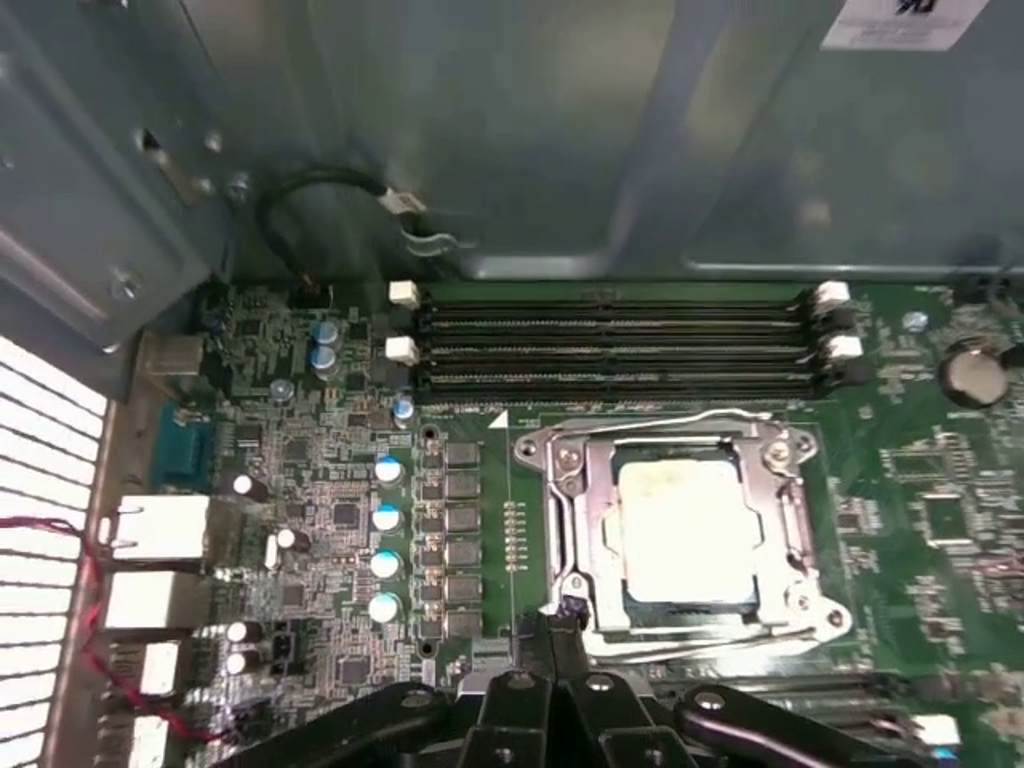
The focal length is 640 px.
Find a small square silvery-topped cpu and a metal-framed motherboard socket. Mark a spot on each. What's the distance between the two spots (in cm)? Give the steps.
Small square silvery-topped cpu: pixel (684, 525), depth ≈ 19.8 cm
Metal-framed motherboard socket: pixel (565, 509), depth ≈ 20.1 cm
Offset in the image plane ≈ 3.7 cm
Depth offset = 20.1 - 19.8 = 0.3 cm
Total distance = √(offset in the image plane² + depth offset²) = √(3.7² + 0.3²) = 3.7 cm
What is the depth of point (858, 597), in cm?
20.1
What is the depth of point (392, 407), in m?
0.206
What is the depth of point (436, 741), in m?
0.105
